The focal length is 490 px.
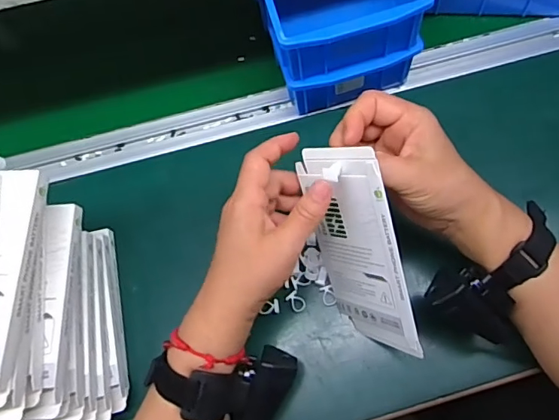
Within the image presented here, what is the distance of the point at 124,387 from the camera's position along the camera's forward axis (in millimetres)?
422

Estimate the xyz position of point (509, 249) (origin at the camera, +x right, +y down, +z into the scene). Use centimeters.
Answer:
(17.0, 2.9, 34.6)

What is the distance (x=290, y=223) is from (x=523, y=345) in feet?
0.74

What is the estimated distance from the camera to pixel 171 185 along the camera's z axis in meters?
0.50

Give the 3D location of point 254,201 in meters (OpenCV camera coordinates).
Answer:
(-0.017, -0.006, 0.352)

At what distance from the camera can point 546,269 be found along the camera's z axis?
344 mm

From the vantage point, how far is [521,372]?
1.296 feet

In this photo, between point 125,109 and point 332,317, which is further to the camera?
point 125,109

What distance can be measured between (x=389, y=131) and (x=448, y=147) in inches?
1.76

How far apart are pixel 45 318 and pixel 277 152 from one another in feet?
0.67

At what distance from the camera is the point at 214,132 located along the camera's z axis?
516 millimetres

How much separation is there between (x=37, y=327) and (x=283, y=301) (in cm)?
19.1

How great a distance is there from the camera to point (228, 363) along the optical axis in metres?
0.35

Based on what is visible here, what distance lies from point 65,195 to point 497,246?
0.38 meters

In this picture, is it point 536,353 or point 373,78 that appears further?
point 373,78

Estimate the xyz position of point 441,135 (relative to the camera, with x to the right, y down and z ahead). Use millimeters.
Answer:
(117, -54, 345)

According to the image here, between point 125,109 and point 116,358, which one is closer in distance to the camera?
point 116,358

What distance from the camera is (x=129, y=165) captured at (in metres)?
0.48

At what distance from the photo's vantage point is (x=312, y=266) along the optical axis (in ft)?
1.44

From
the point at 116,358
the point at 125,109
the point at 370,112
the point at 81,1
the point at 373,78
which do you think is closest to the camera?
the point at 370,112

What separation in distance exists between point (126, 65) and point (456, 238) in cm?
74.2

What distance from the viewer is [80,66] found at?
35.11 inches

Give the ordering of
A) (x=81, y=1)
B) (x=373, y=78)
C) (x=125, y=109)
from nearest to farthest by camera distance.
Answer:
(x=373, y=78), (x=81, y=1), (x=125, y=109)
